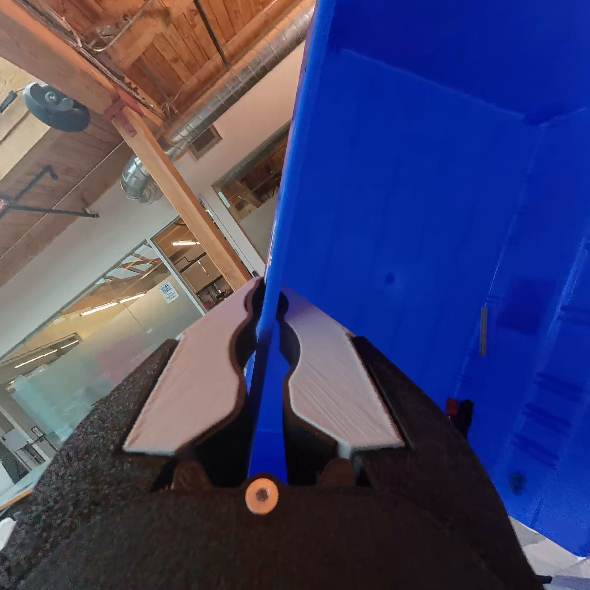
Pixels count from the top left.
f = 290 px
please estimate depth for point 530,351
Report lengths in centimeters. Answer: Point 530,351 sits about 21.4cm away.
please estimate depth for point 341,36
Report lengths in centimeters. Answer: Depth: 18.2cm.
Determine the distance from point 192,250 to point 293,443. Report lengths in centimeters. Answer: approx 439.6cm
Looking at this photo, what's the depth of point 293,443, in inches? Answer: Around 3.0in.
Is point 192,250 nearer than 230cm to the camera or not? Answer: No
